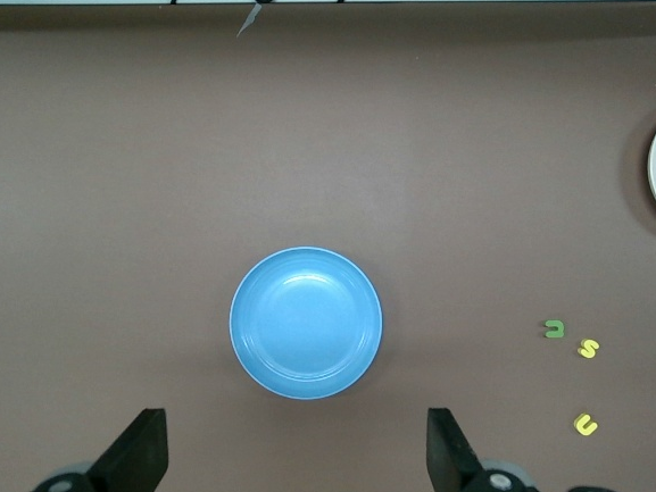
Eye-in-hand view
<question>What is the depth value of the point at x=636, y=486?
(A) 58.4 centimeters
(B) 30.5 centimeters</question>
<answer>A</answer>
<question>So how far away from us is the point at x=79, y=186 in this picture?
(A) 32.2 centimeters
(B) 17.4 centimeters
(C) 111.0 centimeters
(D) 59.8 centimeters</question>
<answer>D</answer>
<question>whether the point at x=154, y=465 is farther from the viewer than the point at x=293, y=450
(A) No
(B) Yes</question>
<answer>A</answer>
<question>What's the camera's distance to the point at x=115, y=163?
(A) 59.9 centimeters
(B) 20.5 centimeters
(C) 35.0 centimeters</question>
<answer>A</answer>
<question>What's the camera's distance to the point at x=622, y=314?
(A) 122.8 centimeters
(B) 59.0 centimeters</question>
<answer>B</answer>
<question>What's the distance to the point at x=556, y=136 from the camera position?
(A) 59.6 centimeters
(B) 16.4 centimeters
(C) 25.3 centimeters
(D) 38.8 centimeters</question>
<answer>A</answer>
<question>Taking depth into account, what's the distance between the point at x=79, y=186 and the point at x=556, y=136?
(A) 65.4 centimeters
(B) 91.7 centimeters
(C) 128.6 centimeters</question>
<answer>A</answer>
